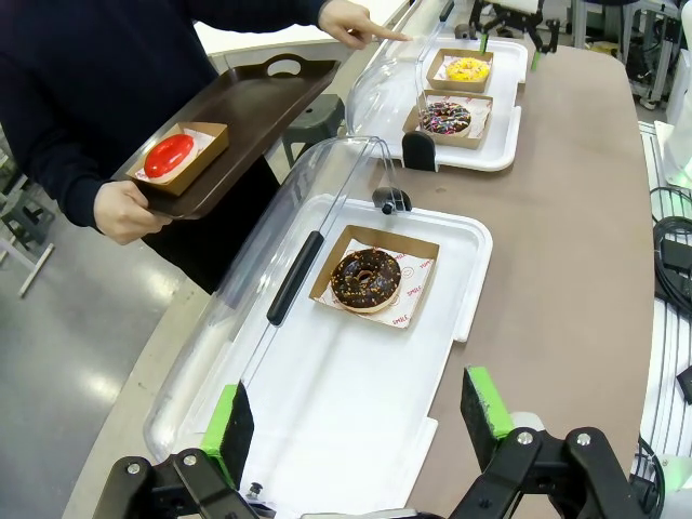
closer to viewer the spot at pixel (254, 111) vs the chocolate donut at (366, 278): The chocolate donut at (366, 278)
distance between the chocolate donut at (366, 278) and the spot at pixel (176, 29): 56 cm
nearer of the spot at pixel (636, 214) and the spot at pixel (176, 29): The spot at pixel (636, 214)
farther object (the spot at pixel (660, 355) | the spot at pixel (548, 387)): The spot at pixel (660, 355)
